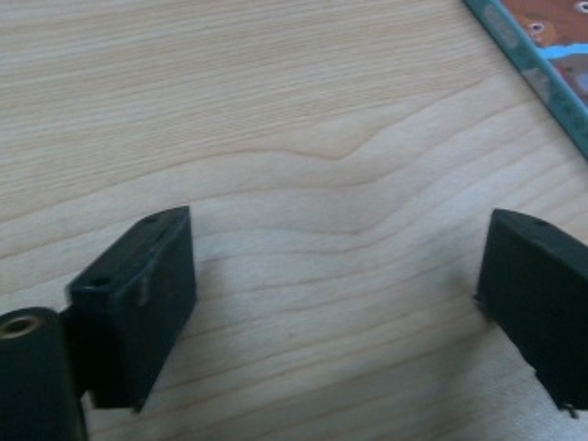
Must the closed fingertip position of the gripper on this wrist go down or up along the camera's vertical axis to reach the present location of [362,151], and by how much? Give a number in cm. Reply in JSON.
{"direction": "up", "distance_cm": 2.7}

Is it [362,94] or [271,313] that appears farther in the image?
[362,94]

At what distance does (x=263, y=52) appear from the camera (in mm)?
139

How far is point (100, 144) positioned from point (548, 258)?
12.0 centimetres

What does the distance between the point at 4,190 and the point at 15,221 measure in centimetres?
1.2

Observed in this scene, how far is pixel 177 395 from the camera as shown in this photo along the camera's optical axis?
3.54 inches

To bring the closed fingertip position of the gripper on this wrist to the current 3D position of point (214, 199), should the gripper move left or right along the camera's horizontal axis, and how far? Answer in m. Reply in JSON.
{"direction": "left", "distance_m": 0.035}

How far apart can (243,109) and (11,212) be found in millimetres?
73

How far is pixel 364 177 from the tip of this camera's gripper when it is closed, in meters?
0.021

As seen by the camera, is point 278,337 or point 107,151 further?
point 107,151

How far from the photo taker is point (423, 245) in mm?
106

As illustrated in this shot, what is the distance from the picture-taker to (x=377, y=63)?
13.6cm

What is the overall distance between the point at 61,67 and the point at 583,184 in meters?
0.171

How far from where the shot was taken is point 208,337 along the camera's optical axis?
0.314ft

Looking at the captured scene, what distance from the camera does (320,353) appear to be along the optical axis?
0.093 meters

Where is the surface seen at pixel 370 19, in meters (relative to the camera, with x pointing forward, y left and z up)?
(0.147, -0.028, 0.075)

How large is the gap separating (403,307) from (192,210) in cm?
6.2

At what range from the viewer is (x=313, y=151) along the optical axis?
0.393 feet

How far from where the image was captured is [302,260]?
0.342 feet

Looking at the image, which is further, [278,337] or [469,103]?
[469,103]

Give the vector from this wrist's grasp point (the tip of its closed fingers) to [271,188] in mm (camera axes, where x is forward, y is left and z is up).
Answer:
(2, 19, 16)

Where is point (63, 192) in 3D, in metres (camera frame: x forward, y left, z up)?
(0.114, 0.066, 0.008)

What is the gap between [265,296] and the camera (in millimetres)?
100

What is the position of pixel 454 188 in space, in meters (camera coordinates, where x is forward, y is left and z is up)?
(0.114, -0.046, 0.009)

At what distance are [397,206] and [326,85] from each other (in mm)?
49
